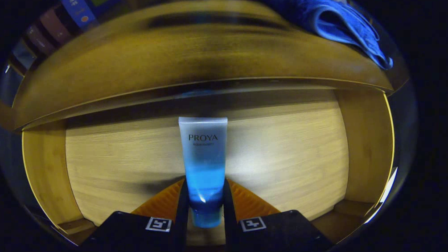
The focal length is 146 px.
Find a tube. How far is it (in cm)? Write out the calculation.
Position in the image: (203, 167)
Edge pixels: (185, 172), (225, 173)
Size in pixels = sqrt((225 - 185)^2 + (173 - 172)^2) = 40 px
Actual size ≈ 3.2 cm
Distance from the camera = focal length * actual size / size in pixels = 146 * 3.2 / 40 = 11.7 cm
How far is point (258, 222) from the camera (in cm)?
6.1
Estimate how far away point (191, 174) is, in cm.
11.0
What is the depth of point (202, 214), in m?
0.114
